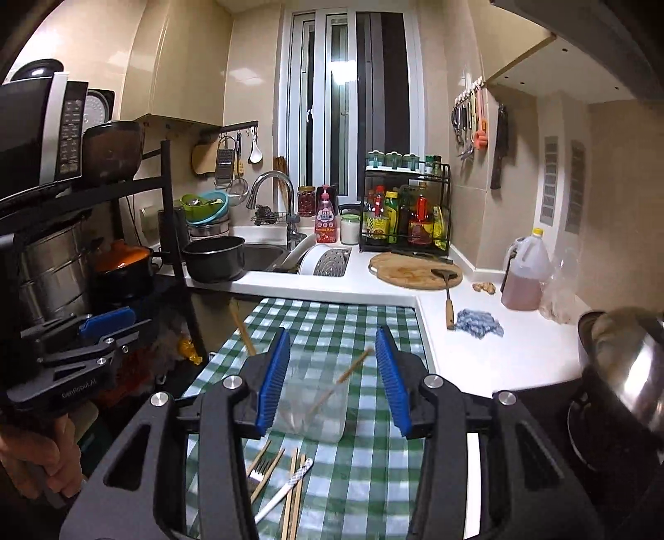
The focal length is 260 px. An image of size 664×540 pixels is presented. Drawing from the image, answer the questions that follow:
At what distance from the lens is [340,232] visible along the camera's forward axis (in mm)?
1224

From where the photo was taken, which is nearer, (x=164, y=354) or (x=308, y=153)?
(x=164, y=354)

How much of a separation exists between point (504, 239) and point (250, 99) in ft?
4.47

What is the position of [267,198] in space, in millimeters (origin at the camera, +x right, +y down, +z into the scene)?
(-339, -391, 1284)

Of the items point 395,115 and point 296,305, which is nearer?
point 296,305

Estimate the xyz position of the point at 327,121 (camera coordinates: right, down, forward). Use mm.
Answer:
(-23, -805, 1191)

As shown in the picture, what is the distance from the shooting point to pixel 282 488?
25.8 cm

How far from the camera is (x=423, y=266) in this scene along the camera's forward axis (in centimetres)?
90.0

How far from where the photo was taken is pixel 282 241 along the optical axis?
4.292ft

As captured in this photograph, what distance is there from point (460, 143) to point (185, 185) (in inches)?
55.92

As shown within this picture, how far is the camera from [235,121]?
1.14 meters

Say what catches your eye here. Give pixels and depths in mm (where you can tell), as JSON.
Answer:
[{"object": "steel pot", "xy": [623, 374]}, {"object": "blue rag", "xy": [477, 324], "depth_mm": 529}, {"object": "black shelf rack", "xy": [167, 170], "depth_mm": 665}, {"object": "white-handled utensil", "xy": [290, 482], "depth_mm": 270}, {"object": "fork", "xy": [259, 467], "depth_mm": 292}, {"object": "oil jug", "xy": [525, 273], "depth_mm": 576}]

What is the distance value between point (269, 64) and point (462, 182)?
115.9 centimetres

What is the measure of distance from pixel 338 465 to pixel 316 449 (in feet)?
0.15

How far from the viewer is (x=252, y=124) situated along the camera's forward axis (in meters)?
1.14

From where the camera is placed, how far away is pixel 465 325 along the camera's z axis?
541mm

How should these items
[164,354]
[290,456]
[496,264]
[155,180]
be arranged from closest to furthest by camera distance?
[290,456] → [155,180] → [496,264] → [164,354]

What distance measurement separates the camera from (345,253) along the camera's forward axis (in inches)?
43.87
